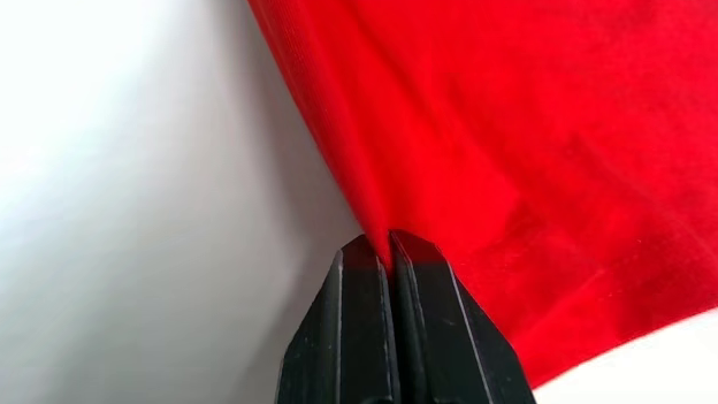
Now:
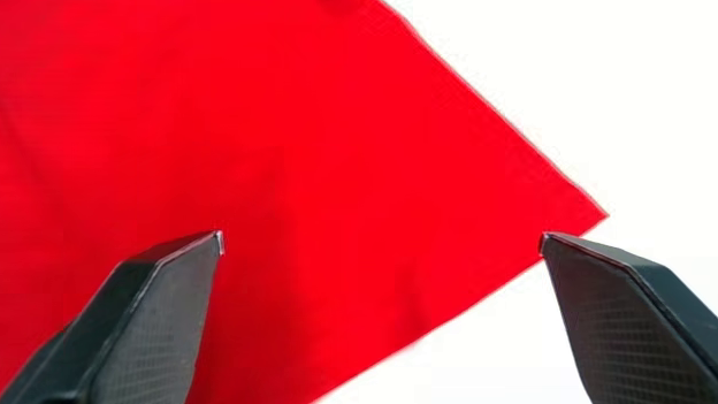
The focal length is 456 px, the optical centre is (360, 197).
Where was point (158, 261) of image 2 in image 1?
on the gripper
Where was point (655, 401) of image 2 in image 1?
on the gripper
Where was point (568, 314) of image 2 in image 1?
on the gripper
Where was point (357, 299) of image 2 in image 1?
[655, 218]
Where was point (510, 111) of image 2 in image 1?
out of view
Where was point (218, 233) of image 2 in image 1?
on the gripper
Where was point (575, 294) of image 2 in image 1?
on the gripper
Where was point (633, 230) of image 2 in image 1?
out of view
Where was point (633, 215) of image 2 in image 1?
out of view
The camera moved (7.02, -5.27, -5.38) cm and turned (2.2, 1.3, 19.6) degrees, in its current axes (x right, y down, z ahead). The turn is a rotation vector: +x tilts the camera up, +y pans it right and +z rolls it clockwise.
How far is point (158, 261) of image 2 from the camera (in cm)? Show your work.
Same point in image 1: it moves with the camera, so can't triangulate
Estimated depth: about 7.1 cm
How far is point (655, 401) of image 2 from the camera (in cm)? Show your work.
Same point in image 1: it moves with the camera, so can't triangulate
Estimated depth: about 6.4 cm
